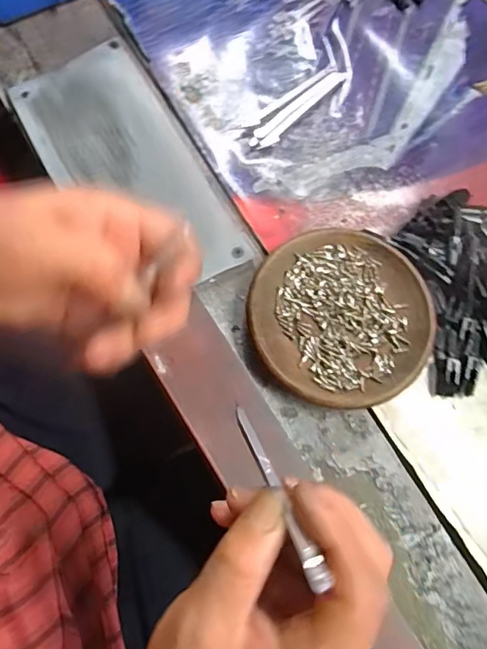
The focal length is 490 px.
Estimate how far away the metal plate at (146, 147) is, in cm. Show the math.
Endpoints: (64, 64), (203, 281)
Actual size ≈ 18.2 cm
Size in pixels = √((203 - 64)² + (281 - 64)²) = 258 px
Distance from the camera = focal length · actual size / size in pixels = 490 · 18.2 / 258 = 34.6 cm
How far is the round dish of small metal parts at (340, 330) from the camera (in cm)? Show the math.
Endpoints: (246, 318), (436, 318)
Actual size ≈ 12.2 cm
Size in pixels = 436 - 246 = 190 px
Distance from the camera = focal length · actual size / size in pixels = 490 · 12.2 / 190 = 31.5 cm
